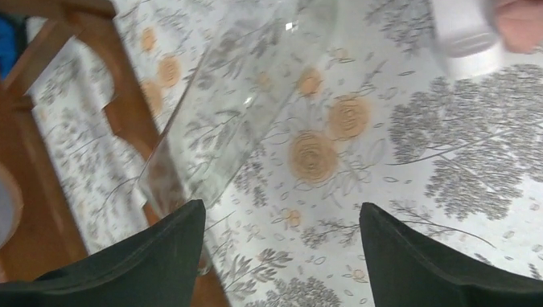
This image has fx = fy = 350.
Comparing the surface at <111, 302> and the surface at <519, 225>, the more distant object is the surface at <519, 225>.
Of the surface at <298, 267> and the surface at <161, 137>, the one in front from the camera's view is the surface at <298, 267>.
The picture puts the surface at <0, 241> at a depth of 18 inches.
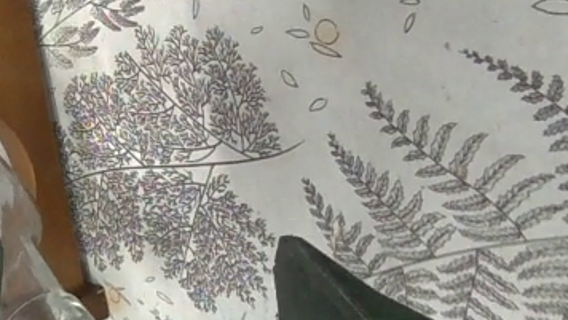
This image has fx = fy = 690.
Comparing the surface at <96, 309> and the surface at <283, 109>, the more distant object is the surface at <96, 309>.
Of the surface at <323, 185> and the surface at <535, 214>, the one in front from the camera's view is the surface at <535, 214>.
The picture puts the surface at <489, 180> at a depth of 7 inches.
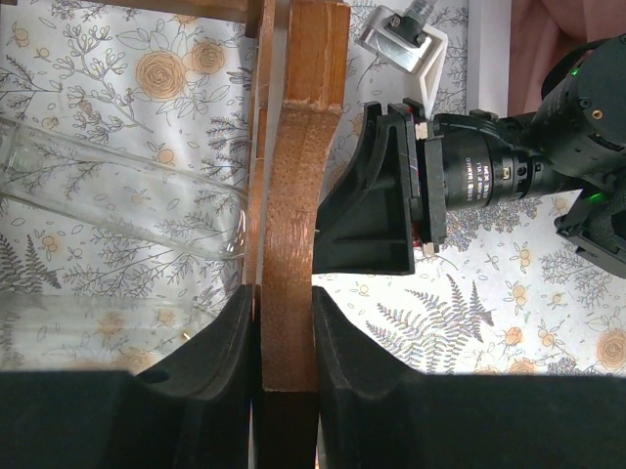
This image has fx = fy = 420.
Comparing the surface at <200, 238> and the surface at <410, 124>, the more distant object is the surface at <200, 238>.
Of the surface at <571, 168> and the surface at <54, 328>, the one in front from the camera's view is the surface at <571, 168>.
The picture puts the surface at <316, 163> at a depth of 5 inches.
